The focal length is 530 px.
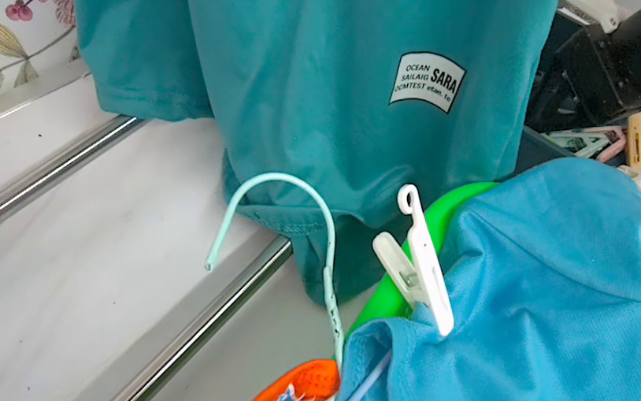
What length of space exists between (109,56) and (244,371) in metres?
0.23

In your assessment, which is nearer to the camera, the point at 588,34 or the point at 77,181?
the point at 588,34

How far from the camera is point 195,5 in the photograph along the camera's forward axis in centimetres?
34.0

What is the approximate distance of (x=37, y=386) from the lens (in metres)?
0.33

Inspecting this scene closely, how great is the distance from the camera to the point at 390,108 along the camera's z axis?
342 mm

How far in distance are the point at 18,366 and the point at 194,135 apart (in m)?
0.20

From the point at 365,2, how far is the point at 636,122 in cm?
31.2

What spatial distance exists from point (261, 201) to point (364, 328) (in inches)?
6.02

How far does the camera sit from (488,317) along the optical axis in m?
0.28

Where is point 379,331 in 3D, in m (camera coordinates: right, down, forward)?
(0.029, 0.058, 0.243)

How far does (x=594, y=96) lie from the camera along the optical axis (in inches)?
15.34

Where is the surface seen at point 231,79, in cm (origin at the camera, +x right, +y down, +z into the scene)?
(-5.5, -7.2, 35.4)

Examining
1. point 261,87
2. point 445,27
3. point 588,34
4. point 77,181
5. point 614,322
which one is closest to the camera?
point 614,322

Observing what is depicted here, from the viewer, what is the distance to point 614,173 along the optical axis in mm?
309

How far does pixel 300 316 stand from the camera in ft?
1.20

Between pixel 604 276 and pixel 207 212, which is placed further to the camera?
pixel 207 212

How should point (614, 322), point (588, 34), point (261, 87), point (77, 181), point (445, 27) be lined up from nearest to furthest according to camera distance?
point (614, 322)
point (445, 27)
point (261, 87)
point (588, 34)
point (77, 181)

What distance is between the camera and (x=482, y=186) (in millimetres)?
319

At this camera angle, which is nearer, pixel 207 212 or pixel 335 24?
pixel 335 24

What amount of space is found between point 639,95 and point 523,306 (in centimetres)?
20.5

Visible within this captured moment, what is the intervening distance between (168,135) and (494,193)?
275 mm

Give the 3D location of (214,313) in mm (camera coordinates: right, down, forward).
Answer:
(-64, 66, 331)

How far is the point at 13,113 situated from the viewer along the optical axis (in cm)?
45.8
